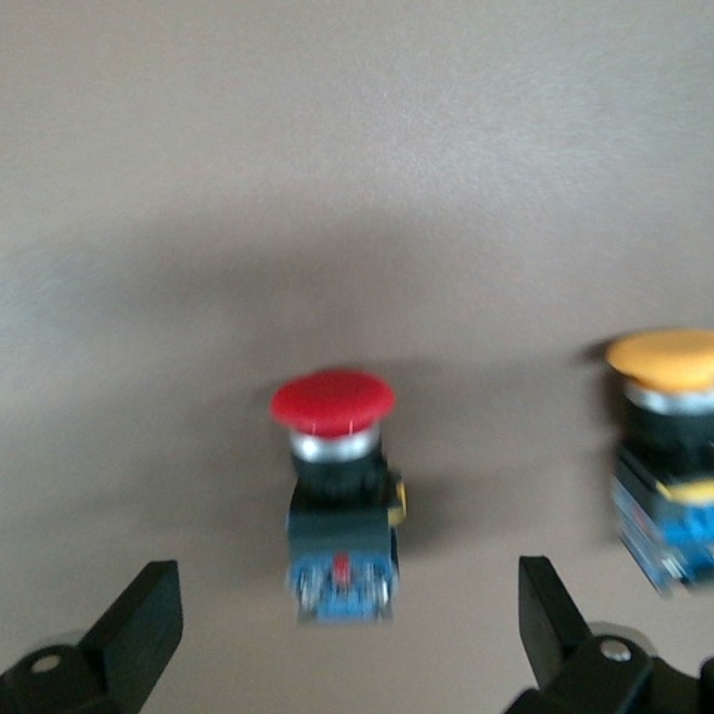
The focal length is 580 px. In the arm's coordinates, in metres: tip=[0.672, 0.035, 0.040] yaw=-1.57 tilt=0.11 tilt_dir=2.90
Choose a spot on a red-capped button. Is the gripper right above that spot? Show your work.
Red-capped button: at (335, 499)
Where the gripper would land: (354, 531)
Gap right in the image ≈ -0.006 m
Gap up in the image ≈ 0.010 m
Image right, in the arm's axes = (cos(yaw), sin(yaw)) = (cos(-1.57), sin(-1.57)) = (0.001, -1.000)
Image up, in the arm's axes = (-sin(yaw), cos(yaw)) = (1.000, 0.001)
Move = gap right * image right + gap up * image up = -0.006 * (0.001, -1.000) + 0.010 * (1.000, 0.001) = (0.010, 0.006) m
Target = tip + move = (0.672, 0.035) + (0.010, 0.006) = (0.682, 0.041) m
Length of the move = sqrt(0.010^2 + 0.006^2) = 0.012 m
Lined up (within 0.02 m)? 0.012 < 0.02, so yes
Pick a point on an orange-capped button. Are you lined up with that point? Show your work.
Orange-capped button: at (682, 446)
Where the gripper would land: (354, 531)
Gap right in the image ≈ 0.101 m
Gap up in the image ≈ 0.028 m
Image right, in the arm's axes = (cos(yaw), sin(yaw)) = (cos(-1.57), sin(-1.57)) = (0.001, -1.000)
Image up, in the arm's axes = (-sin(yaw), cos(yaw)) = (1.000, 0.001)
Move = gap right * image right + gap up * image up = 0.101 * (0.001, -1.000) + 0.028 * (1.000, 0.001) = (0.028, -0.101) m
Target = tip + move = (0.672, 0.035) + (0.028, -0.101) = (0.700, -0.066) m
Length of the move = sqrt(0.028^2 + (-0.101)^2) = 0.105 m
Lined up (within 0.02 m)? 0.105 >= 0.02, so no
